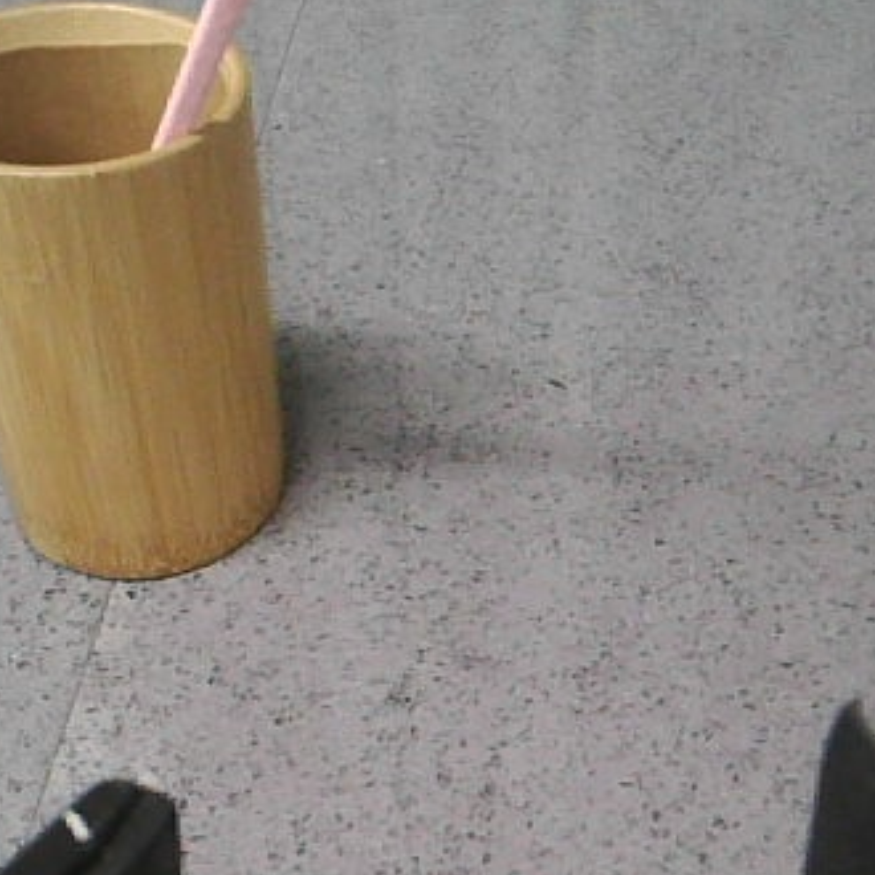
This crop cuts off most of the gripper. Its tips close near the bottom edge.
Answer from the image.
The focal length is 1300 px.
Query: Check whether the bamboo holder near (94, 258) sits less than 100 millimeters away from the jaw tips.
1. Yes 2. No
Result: 2
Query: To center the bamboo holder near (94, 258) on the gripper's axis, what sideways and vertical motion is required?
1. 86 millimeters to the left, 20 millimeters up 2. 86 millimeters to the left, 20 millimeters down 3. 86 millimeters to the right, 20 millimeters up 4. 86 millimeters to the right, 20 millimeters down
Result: 1
